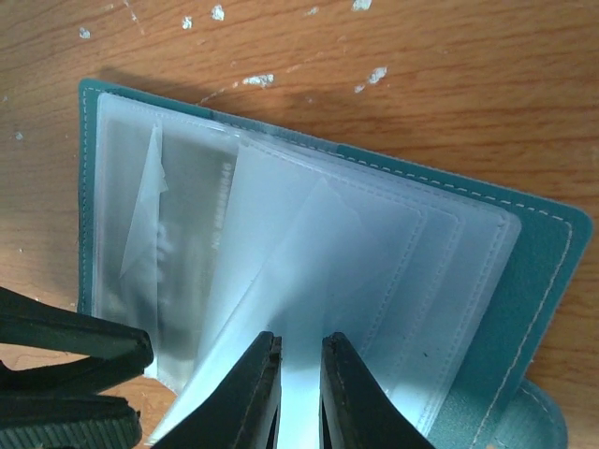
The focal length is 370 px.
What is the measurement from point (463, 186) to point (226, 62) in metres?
0.08

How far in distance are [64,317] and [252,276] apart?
65 mm

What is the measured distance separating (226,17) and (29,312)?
0.358ft

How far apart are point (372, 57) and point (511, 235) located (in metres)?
0.05

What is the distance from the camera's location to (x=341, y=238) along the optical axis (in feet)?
0.30

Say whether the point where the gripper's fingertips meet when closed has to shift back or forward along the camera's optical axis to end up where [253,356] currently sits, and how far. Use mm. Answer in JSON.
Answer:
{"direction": "back", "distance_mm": 21}

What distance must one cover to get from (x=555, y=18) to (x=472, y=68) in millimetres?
17

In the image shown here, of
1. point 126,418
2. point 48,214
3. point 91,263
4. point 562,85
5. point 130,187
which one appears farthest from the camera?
point 48,214

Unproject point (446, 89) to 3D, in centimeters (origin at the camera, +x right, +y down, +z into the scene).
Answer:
(3.4, -3.1, 8.4)

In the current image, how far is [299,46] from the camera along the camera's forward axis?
0.10 metres

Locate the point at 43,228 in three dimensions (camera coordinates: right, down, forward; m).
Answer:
(-0.124, 0.003, 0.175)

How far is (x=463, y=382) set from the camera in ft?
0.29

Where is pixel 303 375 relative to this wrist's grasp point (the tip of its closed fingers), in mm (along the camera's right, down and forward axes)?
(0, 11, 8)

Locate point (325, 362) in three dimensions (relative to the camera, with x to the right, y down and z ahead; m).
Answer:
(0.006, 0.030, 0.078)

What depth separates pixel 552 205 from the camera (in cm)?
7.8

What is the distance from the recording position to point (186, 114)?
112mm

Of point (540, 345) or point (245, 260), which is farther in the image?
point (245, 260)

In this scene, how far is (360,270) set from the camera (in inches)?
3.61

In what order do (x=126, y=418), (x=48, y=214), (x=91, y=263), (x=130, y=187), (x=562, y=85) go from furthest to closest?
(x=48, y=214) → (x=91, y=263) → (x=130, y=187) → (x=126, y=418) → (x=562, y=85)

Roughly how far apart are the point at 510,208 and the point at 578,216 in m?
0.01

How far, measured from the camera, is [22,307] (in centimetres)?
11.4

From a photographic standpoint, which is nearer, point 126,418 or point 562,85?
point 562,85

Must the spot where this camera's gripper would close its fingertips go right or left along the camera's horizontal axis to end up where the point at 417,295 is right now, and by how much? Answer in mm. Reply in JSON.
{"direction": "right", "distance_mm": 27}

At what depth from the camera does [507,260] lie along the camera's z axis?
0.08 m

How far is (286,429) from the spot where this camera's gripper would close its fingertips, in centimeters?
2.9

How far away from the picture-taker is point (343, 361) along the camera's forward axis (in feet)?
0.24
